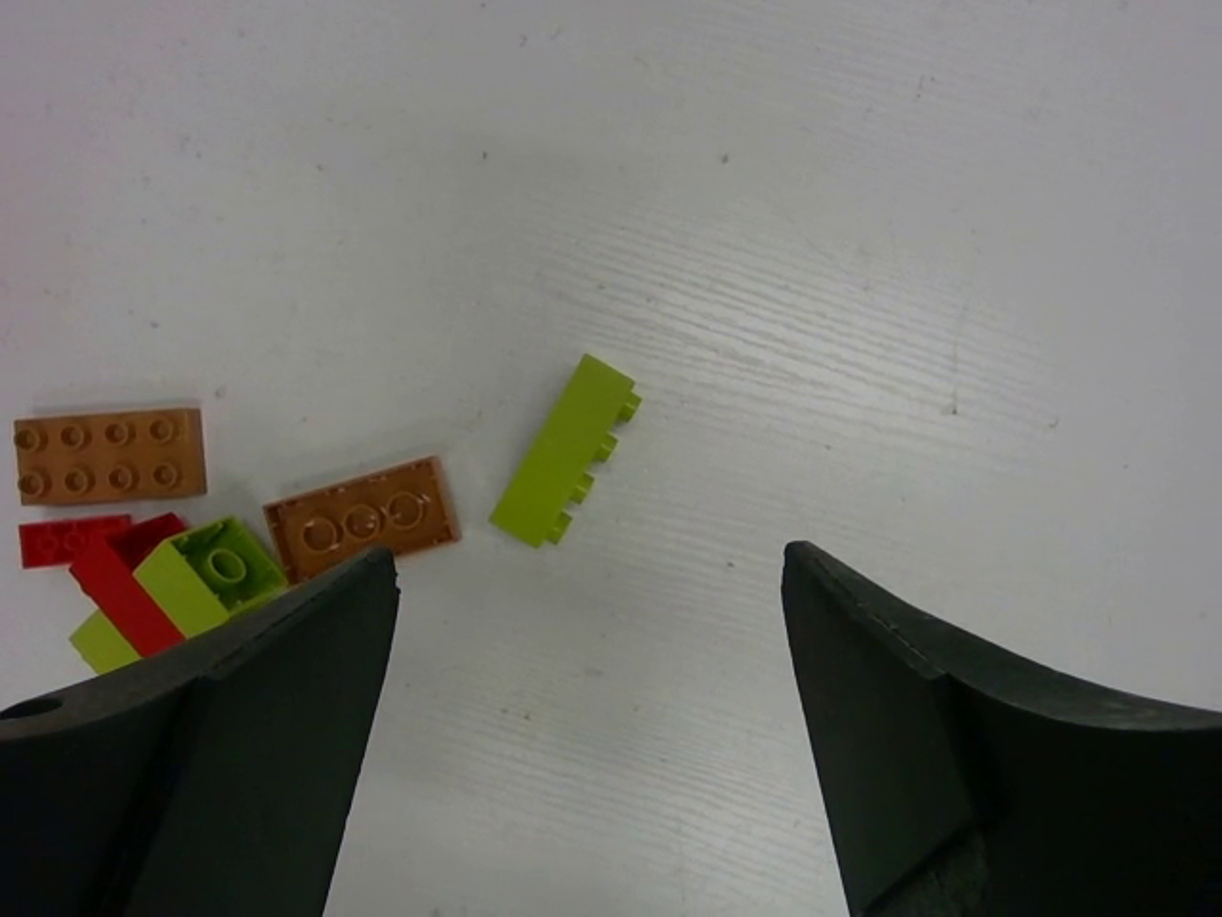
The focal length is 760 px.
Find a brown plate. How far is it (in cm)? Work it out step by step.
Position in the image: (363, 518)
Edge pixels: (275, 546), (449, 496)
Apparent size = √((449 − 275)² + (546 − 496)²) = 181 px
Real size ≈ 6.5 cm
Distance from the camera = focal length × real size / apparent size = 760 × 6.5 / 181 = 27.3 cm
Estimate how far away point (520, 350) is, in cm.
27.5
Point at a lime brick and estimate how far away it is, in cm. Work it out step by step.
Position in the image: (564, 451)
Edge pixels: (518, 540), (617, 370)
Apparent size = √((617 − 518)² + (540 − 370)²) = 197 px
Real size ≈ 6.4 cm
Distance from the camera = focal length × real size / apparent size = 760 × 6.4 / 197 = 24.7 cm
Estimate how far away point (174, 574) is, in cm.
23.6
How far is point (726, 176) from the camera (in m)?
0.27
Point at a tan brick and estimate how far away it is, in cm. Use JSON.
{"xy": [109, 455], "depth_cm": 26.7}
